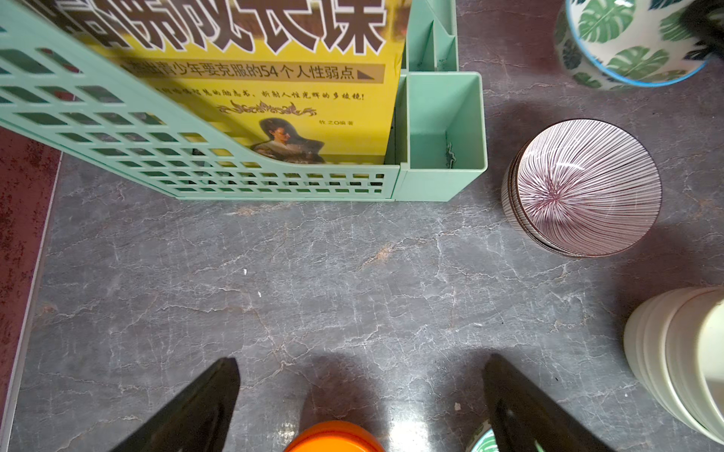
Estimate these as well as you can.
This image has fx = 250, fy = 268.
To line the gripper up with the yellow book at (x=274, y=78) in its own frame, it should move 4.6 cm to the left and 9.2 cm up.
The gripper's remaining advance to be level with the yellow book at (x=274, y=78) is 9.3 cm.
